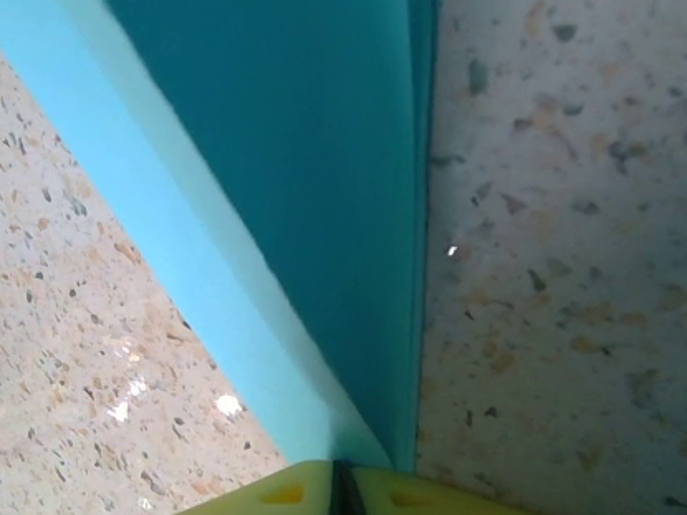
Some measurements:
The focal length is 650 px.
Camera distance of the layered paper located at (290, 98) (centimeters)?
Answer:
7.3 cm
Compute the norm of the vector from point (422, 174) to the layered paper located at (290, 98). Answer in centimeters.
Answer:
1.7 cm
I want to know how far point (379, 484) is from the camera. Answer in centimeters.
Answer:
8.0 cm
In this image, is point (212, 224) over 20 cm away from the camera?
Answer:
no
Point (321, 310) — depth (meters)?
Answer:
0.082 m
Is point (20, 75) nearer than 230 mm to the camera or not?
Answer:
yes
